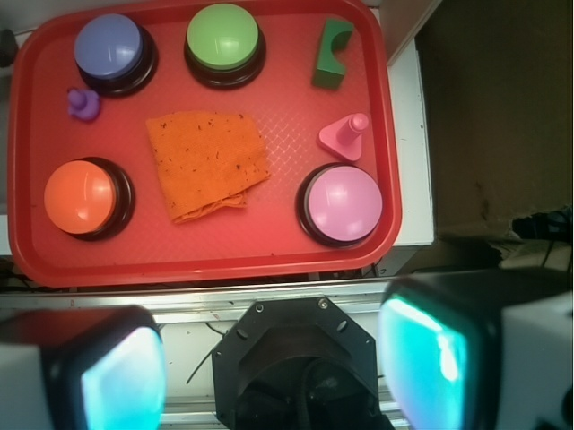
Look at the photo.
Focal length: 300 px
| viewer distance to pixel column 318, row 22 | 31.3 centimeters |
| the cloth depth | 29.4 centimeters |
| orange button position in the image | column 83, row 198 |
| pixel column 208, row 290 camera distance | 29.0 centimeters |
